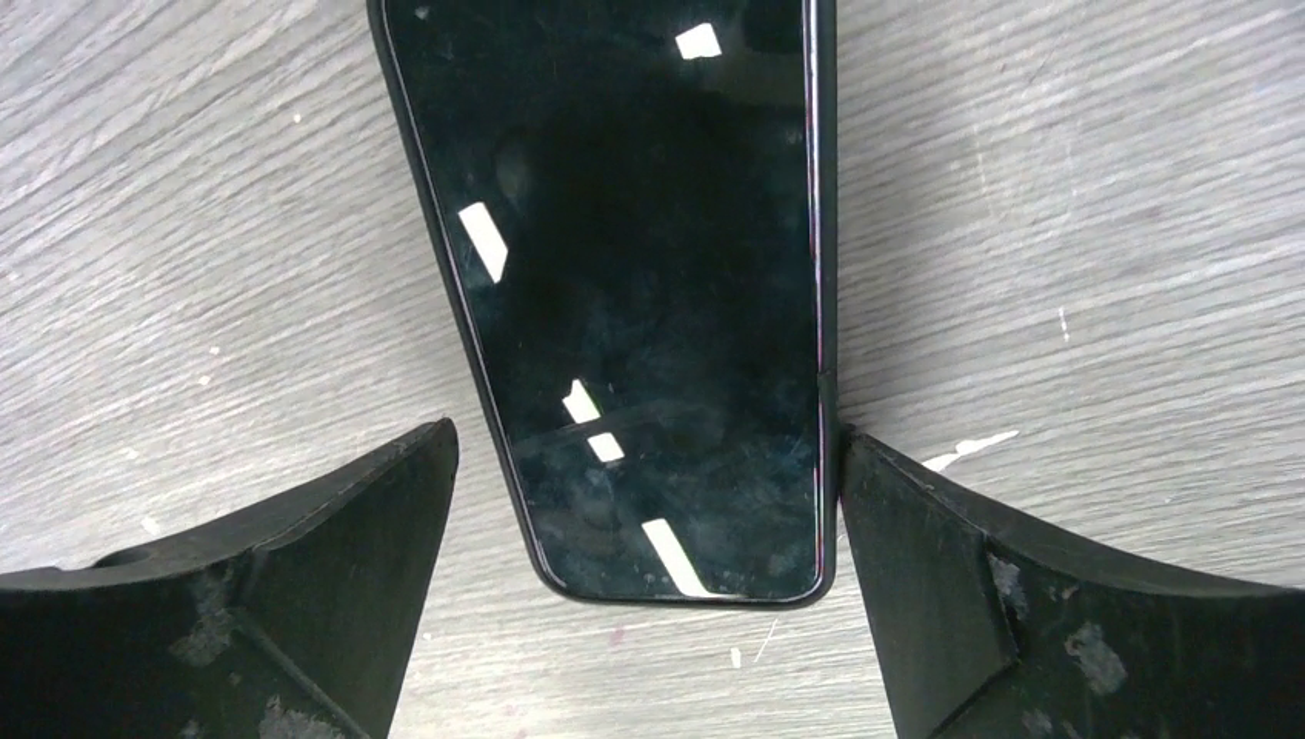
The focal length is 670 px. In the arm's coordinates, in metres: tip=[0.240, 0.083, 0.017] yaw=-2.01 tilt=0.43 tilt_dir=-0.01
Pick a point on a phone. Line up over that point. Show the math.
Phone: at (617, 122)
Going straight down, the gripper lands at: (642, 446)
Offset right in the image ≈ -0.003 m
Offset up in the image ≈ 0.069 m
Image right, in the arm's axes = (cos(yaw), sin(yaw)) = (cos(-2.01), sin(-2.01)) = (-0.425, -0.905)
Image up, in the arm's axes = (-sin(yaw), cos(yaw)) = (0.905, -0.425)
Move = offset right * image right + offset up * image up = -0.003 * (-0.425, -0.905) + 0.069 * (0.905, -0.425) = (0.064, -0.027) m
New position = tip + move = (0.240, 0.083) + (0.064, -0.027) = (0.304, 0.056) m
Length of the move = sqrt(0.064^2 + (-0.027)^2) = 0.069 m
Already lined up (within 0.02 m)? 0.069 >= 0.02, so no
